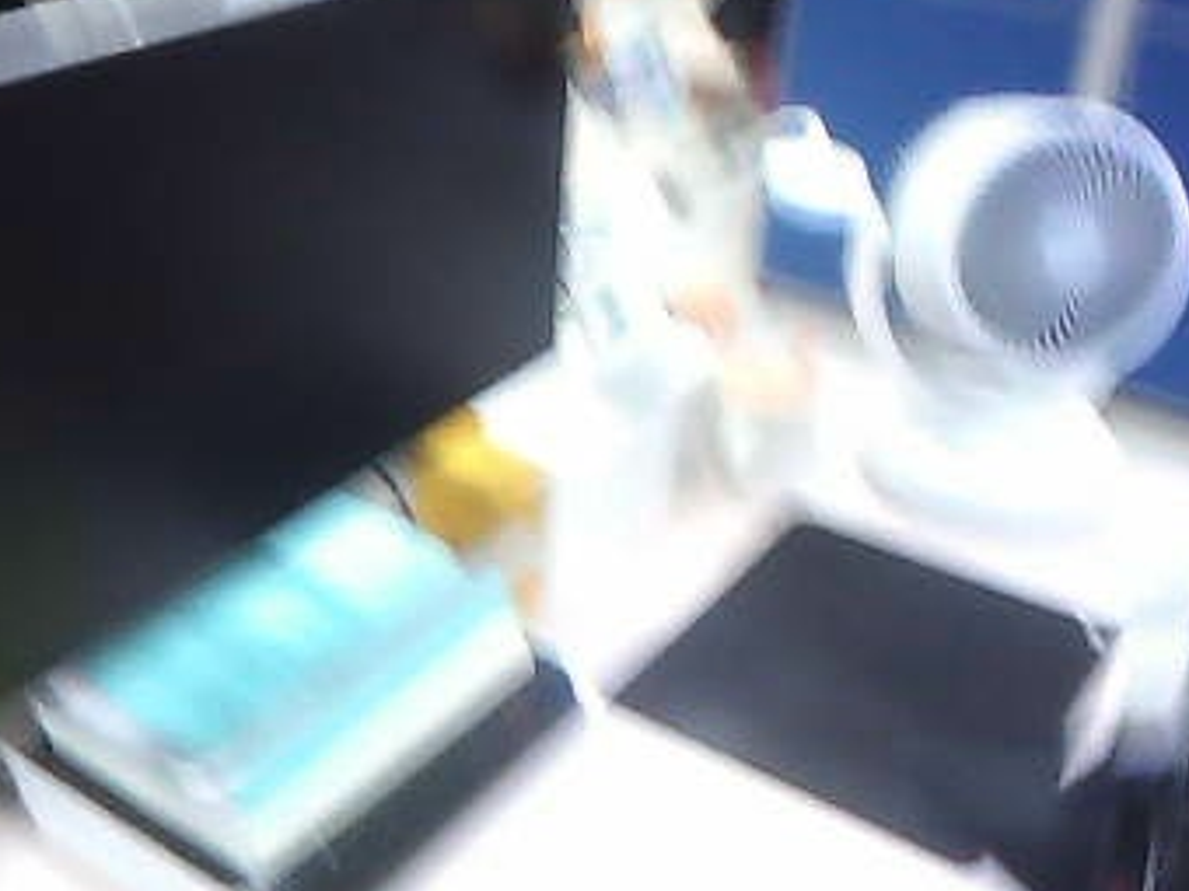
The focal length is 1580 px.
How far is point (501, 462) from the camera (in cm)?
110.6
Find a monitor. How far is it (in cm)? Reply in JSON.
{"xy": [169, 253], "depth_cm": 76.0}
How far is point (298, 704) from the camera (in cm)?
91.6
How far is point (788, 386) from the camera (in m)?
1.310
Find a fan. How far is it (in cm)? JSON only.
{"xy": [1022, 270], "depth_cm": 118.9}
